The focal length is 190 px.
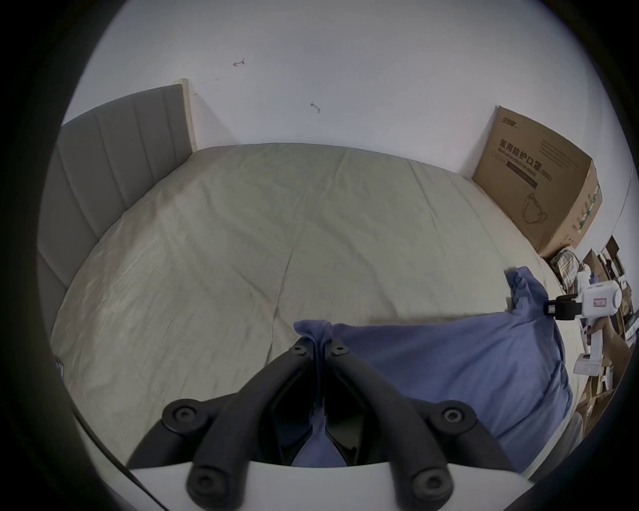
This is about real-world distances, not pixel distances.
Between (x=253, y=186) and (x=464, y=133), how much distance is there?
3.379ft

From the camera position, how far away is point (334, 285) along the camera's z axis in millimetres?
255

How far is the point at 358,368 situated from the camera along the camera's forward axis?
7.2 centimetres

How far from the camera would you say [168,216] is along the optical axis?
1.090ft

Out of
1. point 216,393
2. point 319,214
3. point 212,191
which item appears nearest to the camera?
point 216,393

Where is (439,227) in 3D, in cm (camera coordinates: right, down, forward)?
(28.3, -6.9, 38.4)

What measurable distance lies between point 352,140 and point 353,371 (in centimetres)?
89.3

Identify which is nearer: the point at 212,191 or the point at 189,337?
the point at 189,337

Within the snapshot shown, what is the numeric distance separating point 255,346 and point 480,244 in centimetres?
52.9

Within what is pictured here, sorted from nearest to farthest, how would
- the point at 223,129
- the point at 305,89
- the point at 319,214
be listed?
the point at 319,214 < the point at 305,89 < the point at 223,129

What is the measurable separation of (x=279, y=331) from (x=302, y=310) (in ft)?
0.125

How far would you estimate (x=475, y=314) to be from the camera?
0.764 ft

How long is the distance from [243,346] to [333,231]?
235mm

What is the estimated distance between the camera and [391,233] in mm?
345

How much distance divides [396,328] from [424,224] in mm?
274

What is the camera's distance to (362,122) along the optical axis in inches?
26.72

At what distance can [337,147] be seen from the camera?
72.6 centimetres

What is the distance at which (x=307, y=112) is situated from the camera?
0.650m

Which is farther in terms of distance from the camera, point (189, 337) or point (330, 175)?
point (330, 175)

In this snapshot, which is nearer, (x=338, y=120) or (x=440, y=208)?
(x=440, y=208)

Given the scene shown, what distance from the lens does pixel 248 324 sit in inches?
8.10

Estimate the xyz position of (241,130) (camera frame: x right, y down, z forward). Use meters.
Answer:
(-0.360, -0.573, 0.691)

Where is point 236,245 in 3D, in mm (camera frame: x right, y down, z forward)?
(-136, -17, 288)
